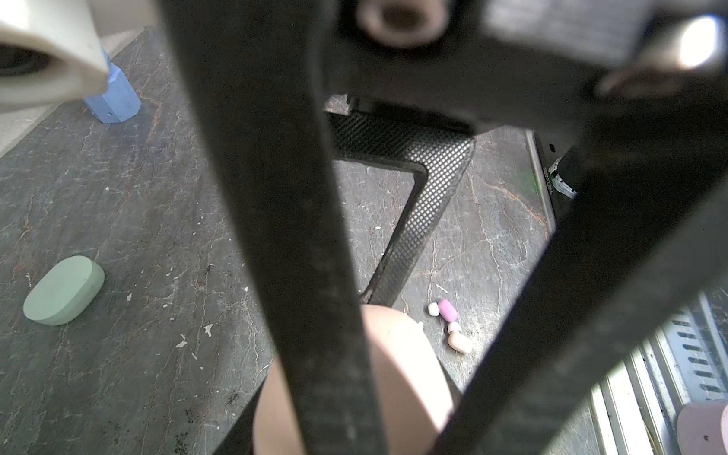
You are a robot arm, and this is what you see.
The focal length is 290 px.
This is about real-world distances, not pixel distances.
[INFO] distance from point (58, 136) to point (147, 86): 5.4 inches
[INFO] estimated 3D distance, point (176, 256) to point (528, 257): 15.4 inches
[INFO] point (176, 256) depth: 12.3 inches
